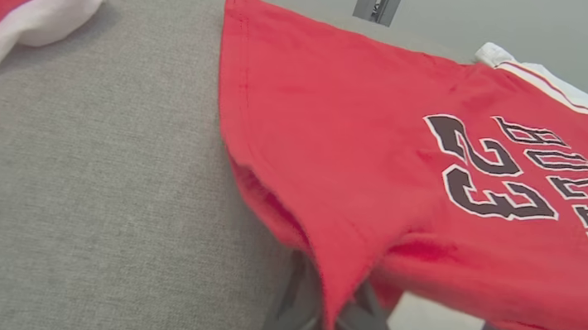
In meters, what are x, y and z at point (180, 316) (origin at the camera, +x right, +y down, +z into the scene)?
(-0.049, 0.065, 0.171)

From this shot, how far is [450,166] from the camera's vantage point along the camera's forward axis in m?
0.264

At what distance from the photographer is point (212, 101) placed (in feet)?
0.875

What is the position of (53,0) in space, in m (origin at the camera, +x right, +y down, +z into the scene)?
(-0.134, -0.091, 0.250)

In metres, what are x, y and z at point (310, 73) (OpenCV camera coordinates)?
(0.012, -0.066, 0.312)

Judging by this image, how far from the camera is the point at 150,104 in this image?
25.2cm

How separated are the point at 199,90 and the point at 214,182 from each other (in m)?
0.077

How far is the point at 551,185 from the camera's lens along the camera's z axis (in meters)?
0.279

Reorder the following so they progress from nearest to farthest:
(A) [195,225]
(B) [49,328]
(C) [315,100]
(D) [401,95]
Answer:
(B) [49,328] → (A) [195,225] → (C) [315,100] → (D) [401,95]

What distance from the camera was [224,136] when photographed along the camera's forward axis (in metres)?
0.229

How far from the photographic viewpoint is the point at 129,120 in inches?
9.43

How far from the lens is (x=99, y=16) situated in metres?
0.312

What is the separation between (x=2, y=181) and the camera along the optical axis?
197mm

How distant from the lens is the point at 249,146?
0.223 metres

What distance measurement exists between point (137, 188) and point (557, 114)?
0.367 meters

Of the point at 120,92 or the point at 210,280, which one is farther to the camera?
the point at 120,92

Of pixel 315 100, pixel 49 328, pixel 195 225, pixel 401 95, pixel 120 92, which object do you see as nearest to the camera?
pixel 49 328

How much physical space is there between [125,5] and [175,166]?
17.4 cm

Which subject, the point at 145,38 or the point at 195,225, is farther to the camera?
the point at 145,38

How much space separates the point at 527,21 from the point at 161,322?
0.782 m

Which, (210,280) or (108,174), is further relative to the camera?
(108,174)
